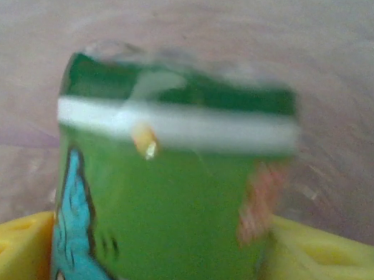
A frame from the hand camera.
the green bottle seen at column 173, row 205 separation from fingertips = 39 millimetres
